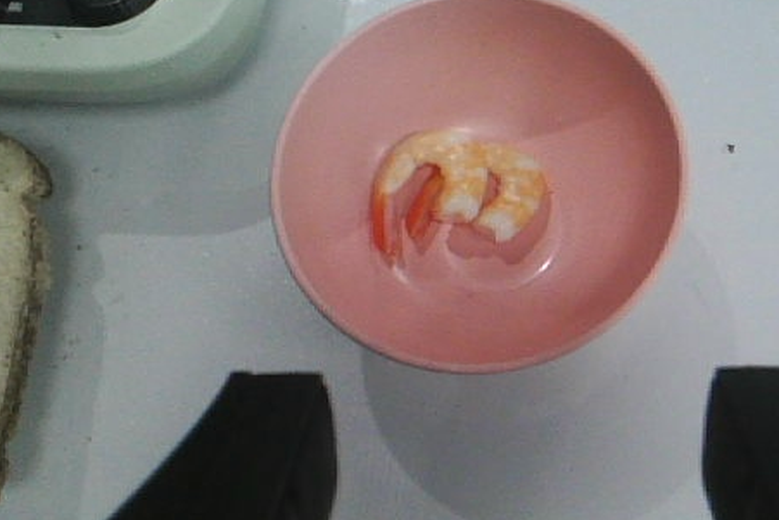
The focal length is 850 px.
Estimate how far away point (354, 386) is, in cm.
31.0
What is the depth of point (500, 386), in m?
0.307
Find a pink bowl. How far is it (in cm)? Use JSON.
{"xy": [519, 68], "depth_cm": 31.7}
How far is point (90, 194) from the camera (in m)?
0.346
